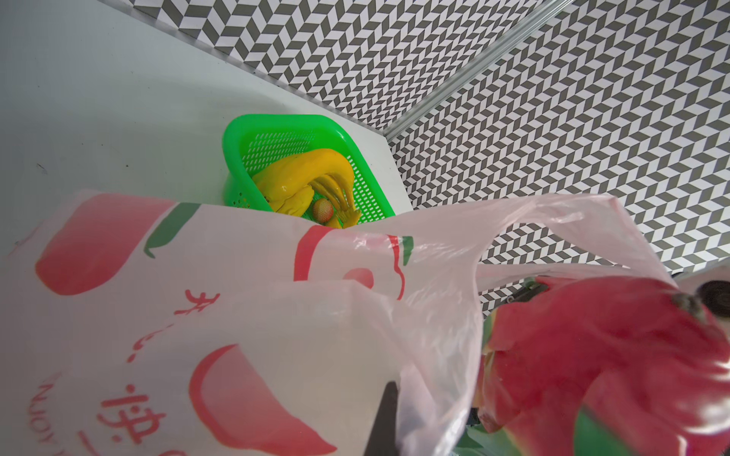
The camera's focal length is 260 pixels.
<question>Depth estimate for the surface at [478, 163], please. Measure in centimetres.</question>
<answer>approx. 78.3 cm</answer>
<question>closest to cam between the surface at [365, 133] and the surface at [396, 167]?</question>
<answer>the surface at [365, 133]</answer>
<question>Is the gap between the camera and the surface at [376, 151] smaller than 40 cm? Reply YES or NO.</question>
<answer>NO</answer>
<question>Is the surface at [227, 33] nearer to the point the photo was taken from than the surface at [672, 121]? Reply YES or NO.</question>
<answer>YES</answer>
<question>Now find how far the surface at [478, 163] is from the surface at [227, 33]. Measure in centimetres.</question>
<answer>approx. 65.6 cm</answer>
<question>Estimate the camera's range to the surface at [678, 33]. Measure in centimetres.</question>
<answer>approx. 55.3 cm</answer>
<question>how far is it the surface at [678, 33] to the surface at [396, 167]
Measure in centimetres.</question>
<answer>approx. 72.0 cm</answer>
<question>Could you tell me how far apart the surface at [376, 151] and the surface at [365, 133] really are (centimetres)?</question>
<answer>approx. 5.5 cm</answer>
